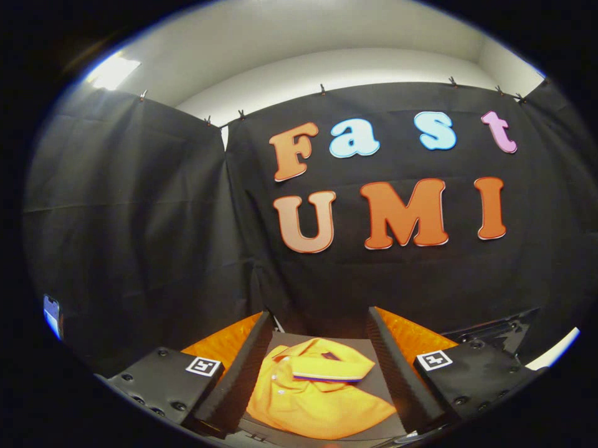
distance from camera to the black cloth booth wall at (150, 236) in m?
0.604 m
I'd like the distance from the camera to the spot at pixel (428, 239). Give it in m.
0.730 m
the depth at the spot at pixel (481, 228) in m?
0.622 m
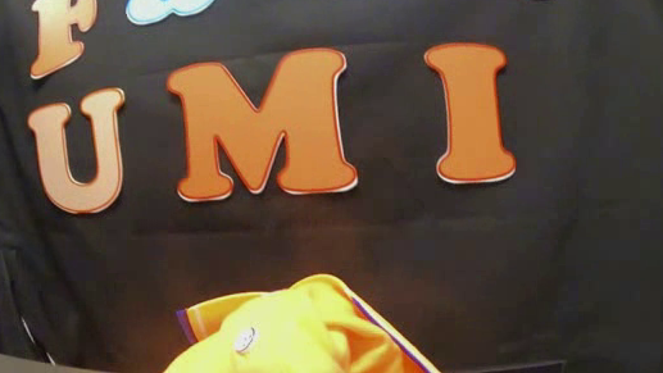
distance from camera to the spot at pixel (475, 344) in m?
0.814 m
I'd like the distance from the camera to the spot at pixel (352, 78). Give it in m.
0.825 m
the depth at the spot at pixel (305, 4) in m?
0.830 m
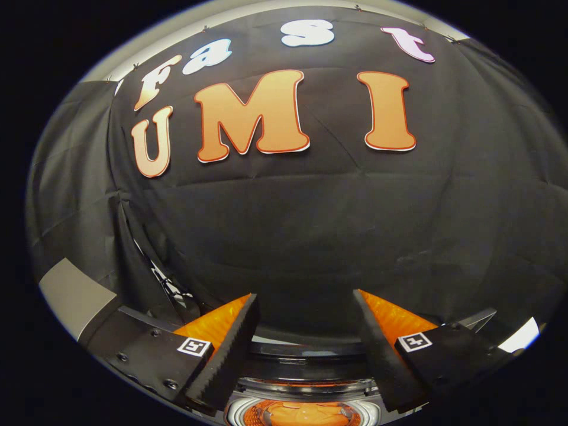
distance from camera to the spot at pixel (220, 194) in m?
0.630 m
I'd like the distance from the camera to the spot at pixel (238, 210). Give it in m.
0.638 m
the depth at the spot at pixel (198, 233) in m?
0.729 m
